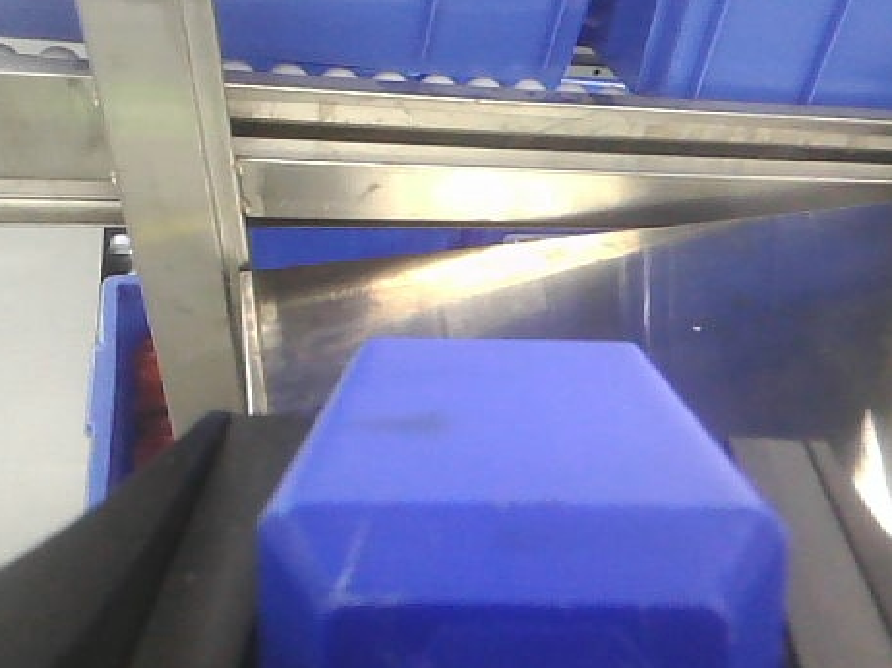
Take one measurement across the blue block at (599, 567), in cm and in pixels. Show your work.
True size ≈ 4.0 cm
Endpoints: (261, 565), (784, 569)
Size in the image = √((784 - 261)² + (569 - 565)²) = 523 px
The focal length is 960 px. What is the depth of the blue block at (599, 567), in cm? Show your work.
Depth = focal length × true size / size in the image = 960 × 4.0 / 523 = 7.3 cm
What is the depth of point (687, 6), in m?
0.659
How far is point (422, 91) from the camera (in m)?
0.616
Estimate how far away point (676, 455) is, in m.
0.086
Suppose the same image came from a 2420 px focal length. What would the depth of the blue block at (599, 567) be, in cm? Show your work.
Depth = focal length × true size / size in the image = 2420 × 4.0 / 523 = 18.5 cm
